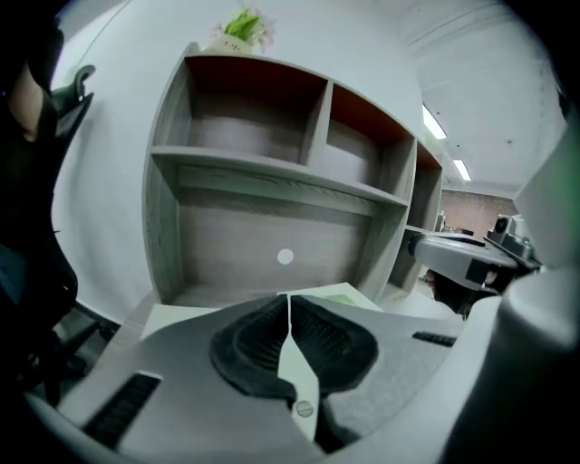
**Question:** Looking at this photo, what's the depth of the surface at (206, 141)?
**Answer:** 278 millimeters

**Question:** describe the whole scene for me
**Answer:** A wide-angle wrist camera looks past a gripper with black ridged fingers toward a greyish wooden shelf unit against a white wall. A pot with green leaves and pale flowers sits on top of the unit, and part of a dark chair shows on the left. On the right there is some white and black equipment, with ceiling lights further back.

**Question:** Give an estimate of the distance between the point at (343, 294) and the surface at (351, 149).
**Answer:** 445 millimeters

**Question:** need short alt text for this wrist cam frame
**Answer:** Gripper facing a wooden shelf unit

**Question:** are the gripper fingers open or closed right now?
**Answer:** The black fingers are closed together around a pale, thin object.

